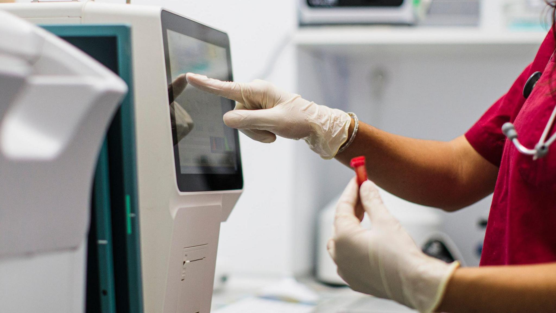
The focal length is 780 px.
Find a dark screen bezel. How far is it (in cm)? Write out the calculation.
Location: (221, 42)
Edges: (189, 20), (212, 190)
Size in pixels = √((212 - 189)² + (190 - 20)²) = 172 px
Real size ≈ 19.4 cm
Distance from the camera = focal length × real size / size in pixels = 780 × 19.4 / 172 = 88.0 cm
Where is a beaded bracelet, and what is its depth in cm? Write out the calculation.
Location: (352, 133)
Edges: (341, 152), (356, 115)
Size in pixels = √((356 - 341)² + (152 - 115)²) = 40 px
Real size ≈ 5.1 cm
Distance from the camera = focal length × real size / size in pixels = 780 × 5.1 / 40 = 99.4 cm
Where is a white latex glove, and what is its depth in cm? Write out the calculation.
Location: (279, 114)
Edges: (188, 80), (347, 138)
Size in pixels = √((347 - 188)² + (138 - 80)²) = 169 px
Real size ≈ 20.3 cm
Distance from the camera = focal length × real size / size in pixels = 780 × 20.3 / 169 = 93.7 cm
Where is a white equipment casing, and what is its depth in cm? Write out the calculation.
Location: (400, 210)
Edges: (317, 246), (440, 217)
Size in pixels = √((440 - 317)² + (246 - 217)²) = 126 px
Real size ≈ 24.6 cm
Distance from the camera = focal length × real size / size in pixels = 780 × 24.6 / 126 = 152.3 cm
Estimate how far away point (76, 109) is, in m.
0.65
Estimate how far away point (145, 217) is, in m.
0.85
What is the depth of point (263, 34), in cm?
145.4
